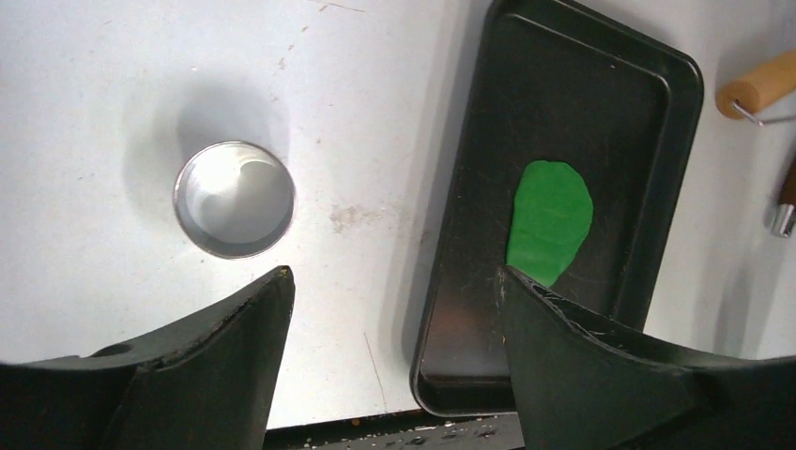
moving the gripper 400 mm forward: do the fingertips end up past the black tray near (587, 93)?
Yep.
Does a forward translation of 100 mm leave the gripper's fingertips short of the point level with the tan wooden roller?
Yep.
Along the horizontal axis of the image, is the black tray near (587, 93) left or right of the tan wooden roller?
Left.
